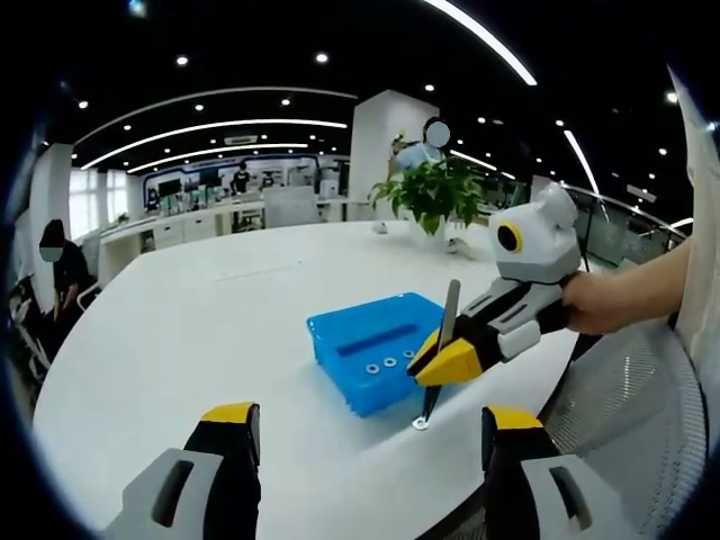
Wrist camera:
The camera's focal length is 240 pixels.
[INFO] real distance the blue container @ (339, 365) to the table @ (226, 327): 226 millimetres
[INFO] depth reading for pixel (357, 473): 152 millimetres
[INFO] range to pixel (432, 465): 159 millimetres
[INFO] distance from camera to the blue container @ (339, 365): 205 millimetres
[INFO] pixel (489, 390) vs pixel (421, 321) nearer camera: Pixel (489, 390)
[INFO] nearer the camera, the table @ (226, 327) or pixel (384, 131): The table @ (226, 327)
